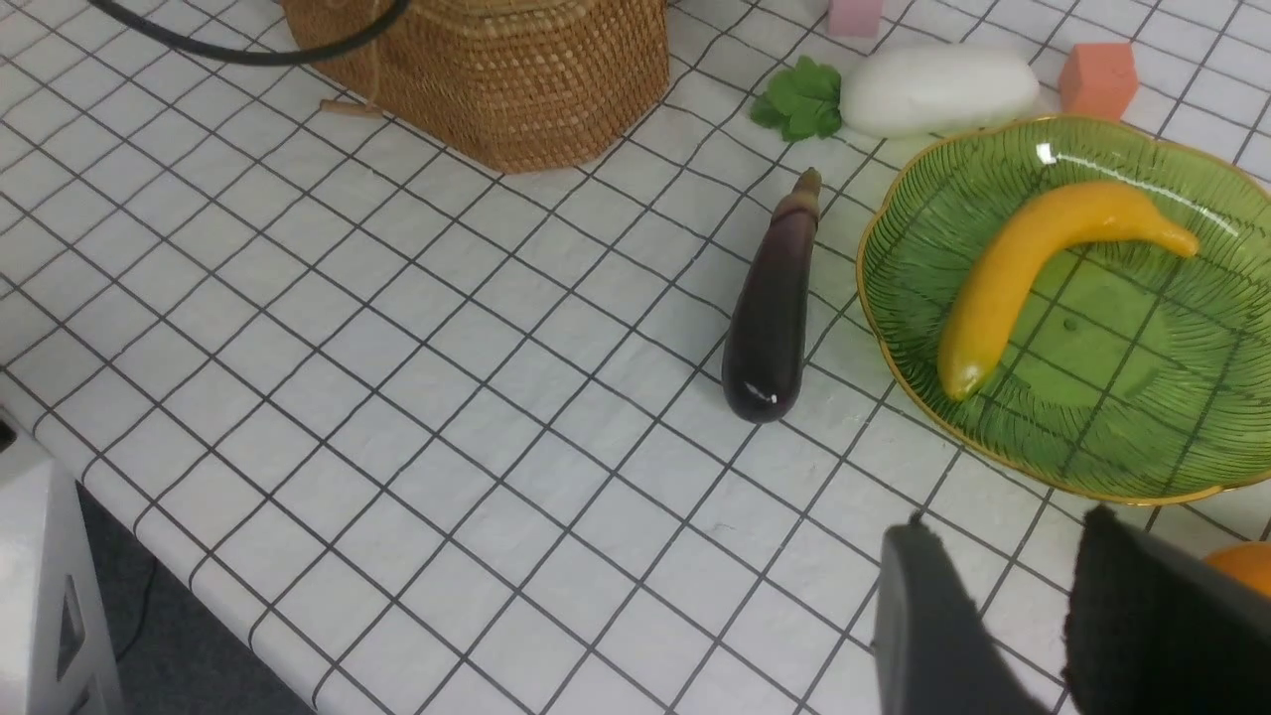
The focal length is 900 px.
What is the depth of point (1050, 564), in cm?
45.2
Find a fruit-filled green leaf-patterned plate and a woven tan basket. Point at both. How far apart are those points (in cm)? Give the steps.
Fruit-filled green leaf-patterned plate: at (1118, 408), depth ≈ 49.6 cm
Woven tan basket: at (522, 77), depth ≈ 52.5 cm
Offset across the image ≈ 38.2 cm
Depth offset = 52.5 − 49.6 = 2.9 cm
Straight-line distance = √(offset across the image² + depth offset²) = √(38.2² + 2.9²) = 38.3 cm
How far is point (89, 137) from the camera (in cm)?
64.3
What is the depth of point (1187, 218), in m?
0.533
